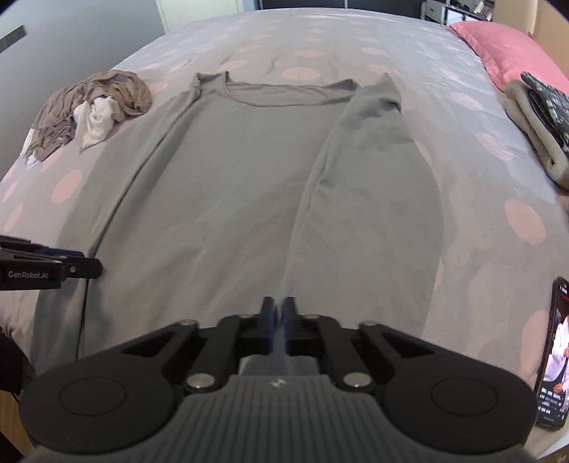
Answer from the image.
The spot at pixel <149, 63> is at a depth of 68.8cm.
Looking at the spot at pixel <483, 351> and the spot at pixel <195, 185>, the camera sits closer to the spot at pixel <483, 351>.
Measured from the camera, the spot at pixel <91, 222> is 25.6cm away.
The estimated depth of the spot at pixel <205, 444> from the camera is 3.6cm.
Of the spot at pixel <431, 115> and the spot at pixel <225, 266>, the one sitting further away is the spot at pixel <431, 115>.
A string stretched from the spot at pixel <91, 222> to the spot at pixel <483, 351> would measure 41.8cm.
